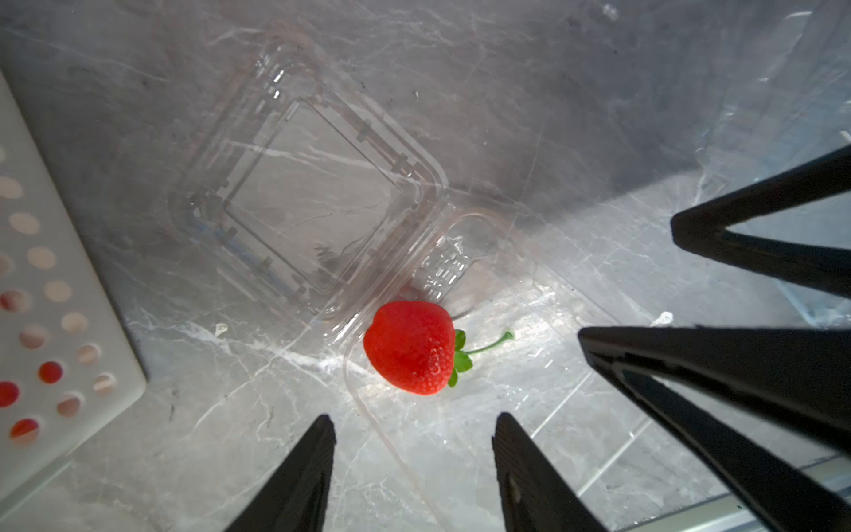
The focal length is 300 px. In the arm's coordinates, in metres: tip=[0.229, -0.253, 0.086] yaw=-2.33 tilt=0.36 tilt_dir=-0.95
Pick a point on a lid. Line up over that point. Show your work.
Lid: at (314, 197)
Spot straight below the gripper: (412, 377)
Error right in the image ≈ -0.048 m
Error up in the image ≈ 0.074 m
Image right, in the arm's axes = (cos(yaw), sin(yaw)) = (cos(-2.33), sin(-2.33)) = (-0.688, -0.725)
Image up, in the arm's axes = (-sin(yaw), cos(yaw)) = (0.725, -0.688)
Move = error right × image right + error up × image up = -0.048 × (-0.688, -0.725) + 0.074 × (0.725, -0.688) = (0.087, -0.016) m
Target = tip + move = (0.229, -0.253) + (0.087, -0.016) = (0.316, -0.269) m
Length of the move = √(0.087² + (-0.016)²) = 0.088 m
Already lined up (within 0.02 m)? 0.088 ≥ 0.02, so no
